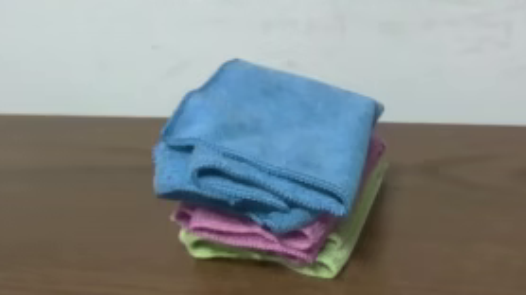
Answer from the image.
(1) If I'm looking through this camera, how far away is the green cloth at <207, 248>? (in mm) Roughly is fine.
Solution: 426
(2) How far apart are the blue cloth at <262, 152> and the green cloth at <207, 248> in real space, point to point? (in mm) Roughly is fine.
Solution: 90
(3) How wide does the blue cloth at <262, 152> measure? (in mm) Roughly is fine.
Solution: 127
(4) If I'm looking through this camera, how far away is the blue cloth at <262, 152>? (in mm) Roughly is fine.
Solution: 375
